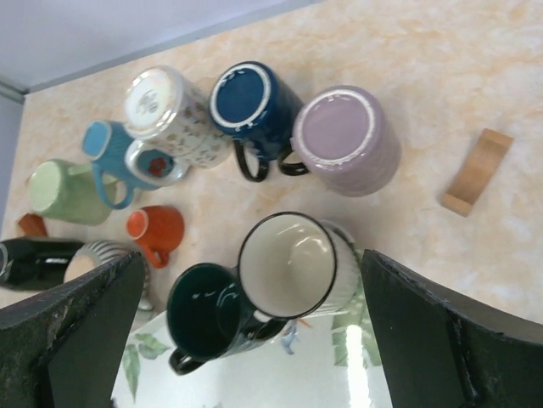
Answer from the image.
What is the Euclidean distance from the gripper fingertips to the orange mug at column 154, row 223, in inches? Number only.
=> 12.9
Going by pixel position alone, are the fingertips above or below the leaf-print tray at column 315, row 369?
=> above
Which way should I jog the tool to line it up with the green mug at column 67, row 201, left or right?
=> left
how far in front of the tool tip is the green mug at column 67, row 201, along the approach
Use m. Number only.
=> 0.245
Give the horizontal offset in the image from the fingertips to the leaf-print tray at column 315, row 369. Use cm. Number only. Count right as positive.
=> 5.8
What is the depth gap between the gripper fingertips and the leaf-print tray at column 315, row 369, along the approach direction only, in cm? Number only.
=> 3.2
